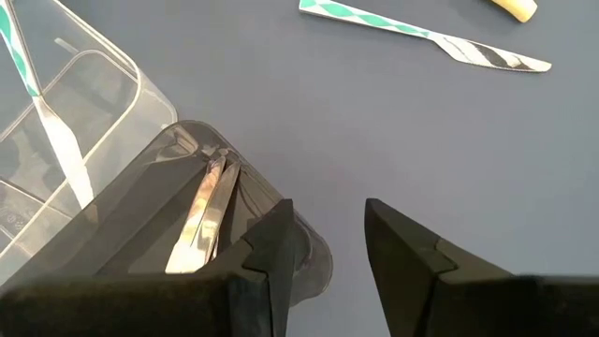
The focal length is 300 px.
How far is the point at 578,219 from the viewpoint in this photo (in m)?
0.262

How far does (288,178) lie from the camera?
269mm

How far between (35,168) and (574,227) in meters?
0.478

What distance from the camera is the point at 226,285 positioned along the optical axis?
3.5 centimetres

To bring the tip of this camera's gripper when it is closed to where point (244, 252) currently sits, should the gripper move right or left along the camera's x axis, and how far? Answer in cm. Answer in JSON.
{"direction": "left", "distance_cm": 2.2}

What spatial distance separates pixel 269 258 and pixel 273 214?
2.6cm

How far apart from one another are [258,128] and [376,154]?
0.355 ft

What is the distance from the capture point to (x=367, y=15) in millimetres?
286

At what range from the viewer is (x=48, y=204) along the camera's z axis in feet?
0.847

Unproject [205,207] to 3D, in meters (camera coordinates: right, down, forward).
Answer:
(-0.075, 0.031, 0.247)

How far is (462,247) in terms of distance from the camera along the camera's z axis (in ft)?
0.855

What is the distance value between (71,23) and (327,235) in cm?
31.1

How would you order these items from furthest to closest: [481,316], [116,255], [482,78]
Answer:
[482,78]
[116,255]
[481,316]

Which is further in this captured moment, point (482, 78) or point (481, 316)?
point (482, 78)

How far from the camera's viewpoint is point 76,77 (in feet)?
0.916

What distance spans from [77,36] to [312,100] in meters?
0.231

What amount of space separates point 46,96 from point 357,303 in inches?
13.21

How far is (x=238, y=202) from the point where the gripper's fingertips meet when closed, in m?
0.159

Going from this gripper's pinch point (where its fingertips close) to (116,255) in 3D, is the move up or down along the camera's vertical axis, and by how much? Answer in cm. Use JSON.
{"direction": "down", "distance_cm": 5.1}

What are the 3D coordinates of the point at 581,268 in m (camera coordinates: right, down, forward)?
(0.242, 0.084, 0.257)

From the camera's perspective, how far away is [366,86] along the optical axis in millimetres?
279

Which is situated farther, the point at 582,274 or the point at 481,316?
the point at 582,274

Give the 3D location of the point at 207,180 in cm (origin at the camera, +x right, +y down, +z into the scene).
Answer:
(-7.6, 0.9, 25.4)

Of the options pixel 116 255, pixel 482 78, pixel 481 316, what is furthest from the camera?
pixel 482 78

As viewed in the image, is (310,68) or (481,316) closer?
(481,316)

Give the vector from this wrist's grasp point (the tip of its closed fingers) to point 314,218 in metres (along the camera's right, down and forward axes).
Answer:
(0.003, 0.024, 0.155)

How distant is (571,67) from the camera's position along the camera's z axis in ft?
0.917
